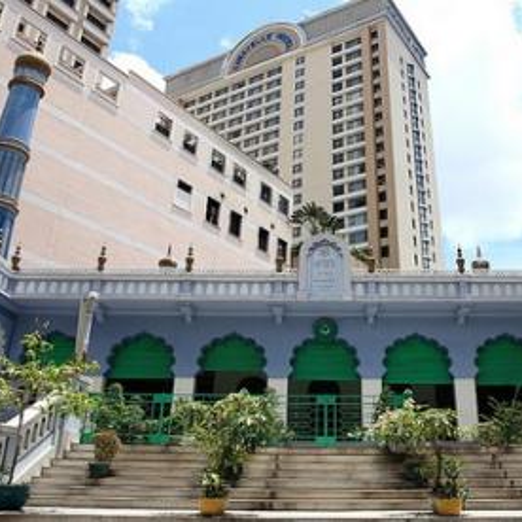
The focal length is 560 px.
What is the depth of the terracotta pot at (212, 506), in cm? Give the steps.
Edge pixels: (199, 506), (226, 506)
Actual span ≈ 40.6 cm
Apparent span = 226 - 199 = 27 px
Depth = focal length * actual span / apparent span = 560 * 40.6 / 27 = 842.1 cm
